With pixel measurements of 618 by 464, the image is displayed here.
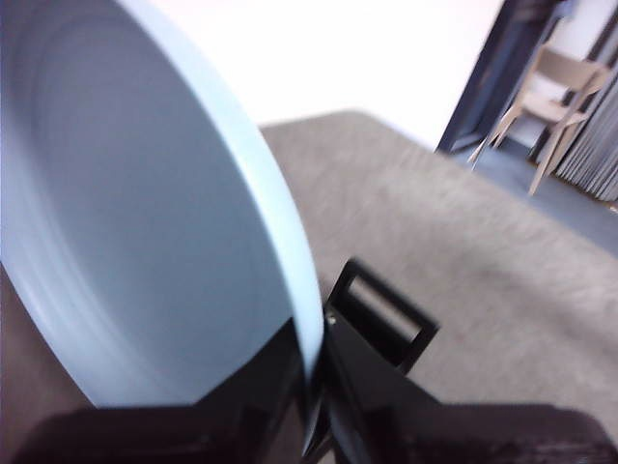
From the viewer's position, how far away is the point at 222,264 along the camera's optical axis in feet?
0.442

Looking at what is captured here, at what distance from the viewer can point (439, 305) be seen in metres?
0.590

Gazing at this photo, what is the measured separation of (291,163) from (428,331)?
43.2 cm

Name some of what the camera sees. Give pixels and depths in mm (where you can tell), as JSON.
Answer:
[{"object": "blue plate", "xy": [126, 223], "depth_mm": 157}, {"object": "chair", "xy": [554, 98]}, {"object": "looped rack handle", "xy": [381, 314]}]

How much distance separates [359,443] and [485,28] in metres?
1.615

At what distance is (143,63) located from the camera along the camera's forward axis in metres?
0.118

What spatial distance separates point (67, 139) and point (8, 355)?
33.2 centimetres

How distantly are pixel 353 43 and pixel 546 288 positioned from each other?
0.614 m

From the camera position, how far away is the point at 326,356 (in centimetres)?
10.5

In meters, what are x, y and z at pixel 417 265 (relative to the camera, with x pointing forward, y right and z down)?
(0.646, 0.149, 0.048)

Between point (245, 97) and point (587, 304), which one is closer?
point (587, 304)

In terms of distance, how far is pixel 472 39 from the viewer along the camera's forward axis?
4.550 ft

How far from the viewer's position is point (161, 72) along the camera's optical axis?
0.115 m

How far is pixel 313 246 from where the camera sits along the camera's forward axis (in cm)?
61.8

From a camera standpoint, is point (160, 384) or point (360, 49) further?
point (360, 49)

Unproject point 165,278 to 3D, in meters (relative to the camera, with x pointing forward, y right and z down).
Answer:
(0.157, -0.054, 0.016)

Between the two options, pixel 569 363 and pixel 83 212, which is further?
pixel 569 363

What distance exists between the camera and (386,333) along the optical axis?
0.475m
